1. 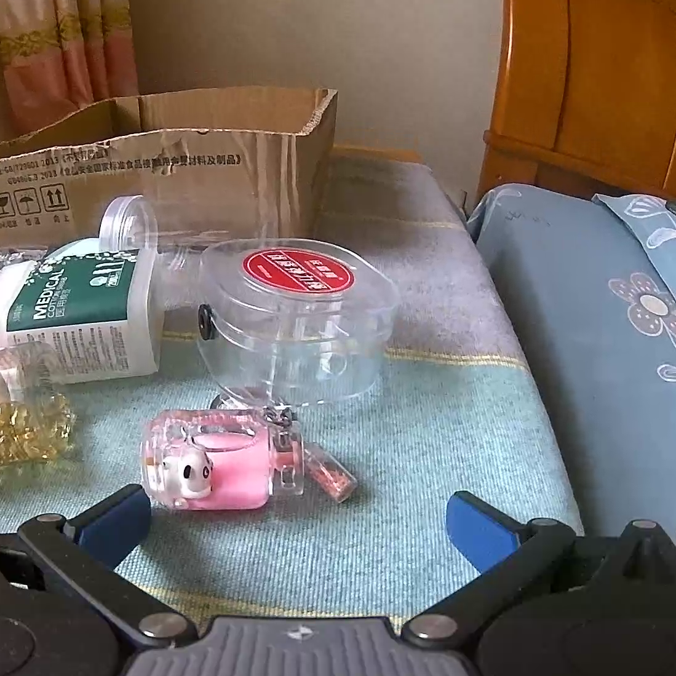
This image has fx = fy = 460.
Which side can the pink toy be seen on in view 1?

left

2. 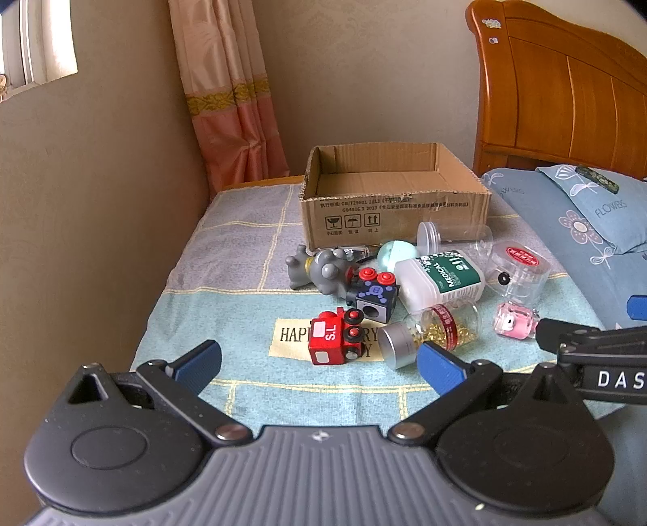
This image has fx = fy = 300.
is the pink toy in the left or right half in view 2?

right

